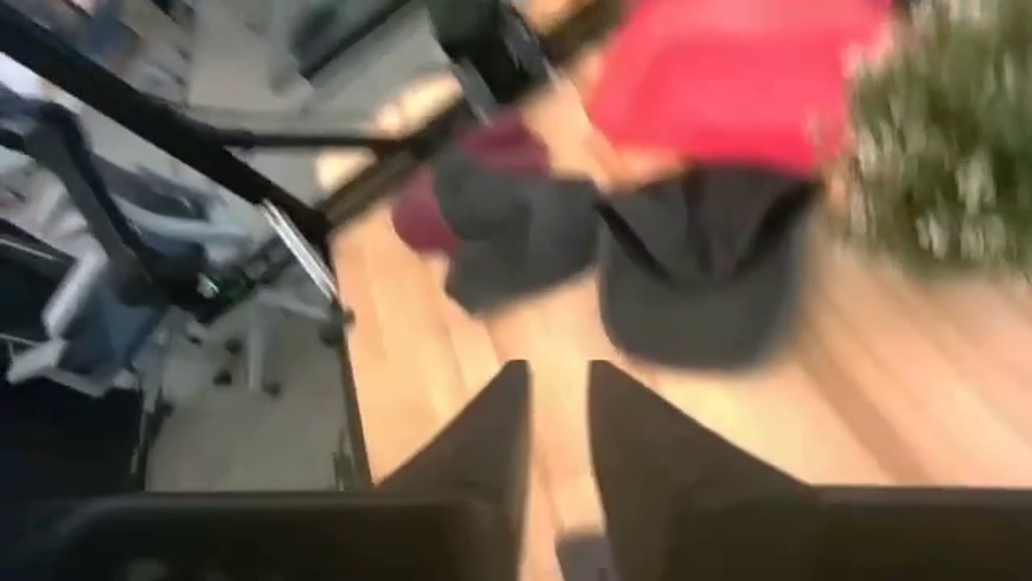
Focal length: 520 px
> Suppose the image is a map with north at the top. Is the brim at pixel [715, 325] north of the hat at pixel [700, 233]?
no
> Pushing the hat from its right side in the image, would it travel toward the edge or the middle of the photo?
the middle
